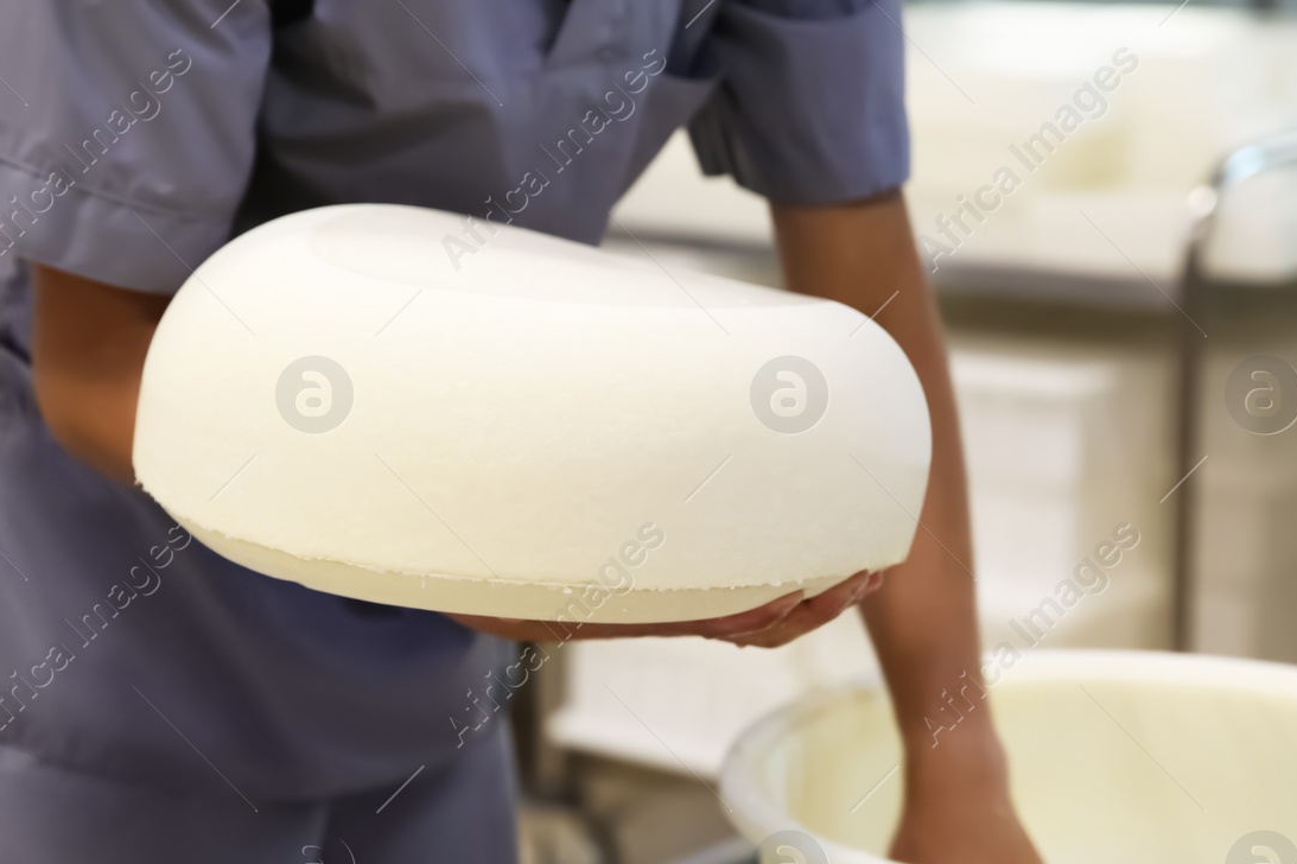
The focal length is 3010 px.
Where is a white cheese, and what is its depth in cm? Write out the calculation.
Position in the image: (521, 421)
Opposite edges: (145, 382), (926, 468)
Size in the image = sqrt((926 - 145)**2 + (468 - 382)**2) = 786 px
Actual size ~ 32.0 cm
Depth = focal length * actual size / size in the image = 3010 * 32.0 / 786 = 122.5 cm
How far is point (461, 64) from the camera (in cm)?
143.5
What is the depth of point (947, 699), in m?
1.566
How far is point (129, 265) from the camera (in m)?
1.374
